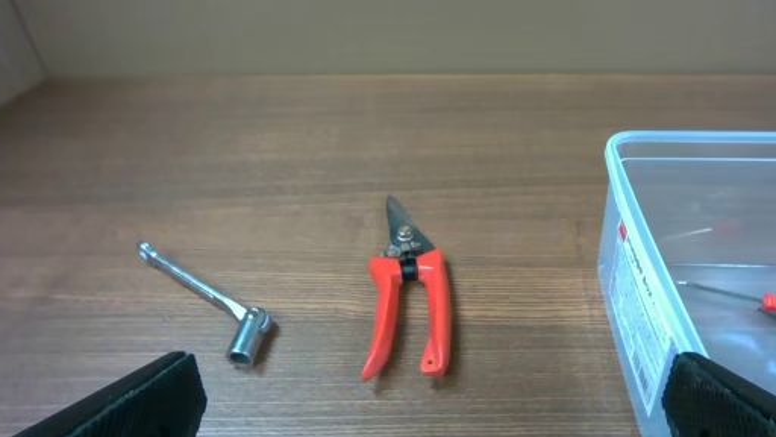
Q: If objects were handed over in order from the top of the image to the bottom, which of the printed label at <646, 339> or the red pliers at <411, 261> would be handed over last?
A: the printed label
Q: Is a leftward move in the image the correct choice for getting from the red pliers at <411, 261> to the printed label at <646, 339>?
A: no
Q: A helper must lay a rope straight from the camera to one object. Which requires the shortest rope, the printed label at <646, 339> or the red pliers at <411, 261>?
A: the printed label
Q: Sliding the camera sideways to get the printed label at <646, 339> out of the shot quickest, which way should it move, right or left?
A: left
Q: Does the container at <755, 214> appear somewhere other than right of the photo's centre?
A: no
